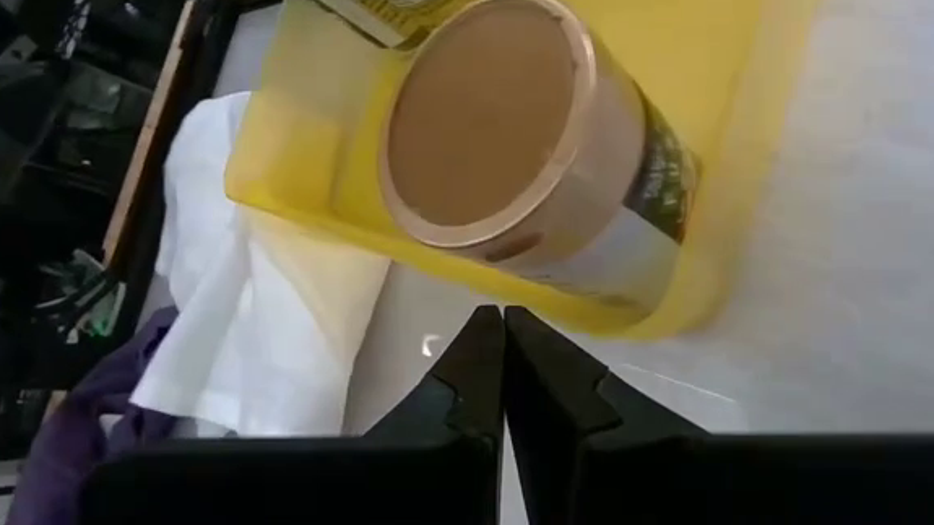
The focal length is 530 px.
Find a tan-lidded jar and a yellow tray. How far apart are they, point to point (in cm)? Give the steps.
Tan-lidded jar: pixel (538, 164), depth ≈ 10.0 cm
Yellow tray: pixel (697, 8), depth ≈ 21.3 cm
Offset in the image plane ≈ 11.3 cm
Depth offset = 21.3 - 10.0 = 11.3 cm
Straight-line distance = √(offset in the image plane² + depth offset²) = √(11.3² + 11.3²) = 16.0 cm
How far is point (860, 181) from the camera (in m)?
0.17
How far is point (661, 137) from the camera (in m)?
0.12
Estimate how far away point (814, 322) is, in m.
0.16
